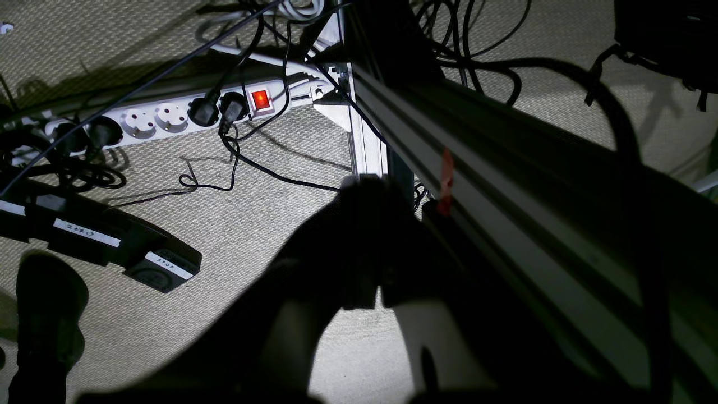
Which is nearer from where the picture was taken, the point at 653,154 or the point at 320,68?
the point at 320,68

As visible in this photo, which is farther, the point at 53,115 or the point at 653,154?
the point at 653,154

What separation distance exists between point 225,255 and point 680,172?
1.40 m

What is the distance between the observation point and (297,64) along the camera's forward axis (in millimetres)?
453

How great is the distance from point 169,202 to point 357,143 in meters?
0.38

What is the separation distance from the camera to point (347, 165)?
64.2 cm

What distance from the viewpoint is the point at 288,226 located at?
0.69m

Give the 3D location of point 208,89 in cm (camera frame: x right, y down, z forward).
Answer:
(-22.4, -16.6, 43.4)

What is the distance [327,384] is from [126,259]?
33.25 inches

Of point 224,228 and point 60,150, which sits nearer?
point 60,150

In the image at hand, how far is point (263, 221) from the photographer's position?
0.67 m

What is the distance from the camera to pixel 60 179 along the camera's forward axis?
1.581 ft

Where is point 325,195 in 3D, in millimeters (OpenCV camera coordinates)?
(-88, -21, 667)

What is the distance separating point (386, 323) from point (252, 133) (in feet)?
2.38

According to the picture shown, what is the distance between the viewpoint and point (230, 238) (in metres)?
0.67

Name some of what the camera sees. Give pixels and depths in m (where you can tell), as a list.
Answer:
- aluminium frame rail [504,186]
- white power strip [168,114]: 0.433 m
- woven carpet floor [253,224]: 0.662 m

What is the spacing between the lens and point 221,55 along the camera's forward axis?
0.45 m

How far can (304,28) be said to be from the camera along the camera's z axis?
0.46m
